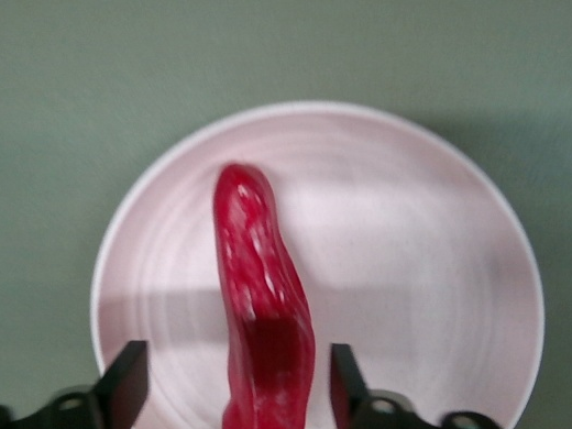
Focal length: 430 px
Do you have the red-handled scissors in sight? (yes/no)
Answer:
No
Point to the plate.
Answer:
x=405, y=277
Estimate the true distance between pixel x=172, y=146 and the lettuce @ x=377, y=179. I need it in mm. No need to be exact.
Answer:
No lettuce in view, so I can't say.
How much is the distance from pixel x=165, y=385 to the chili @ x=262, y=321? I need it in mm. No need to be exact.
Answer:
74 millimetres
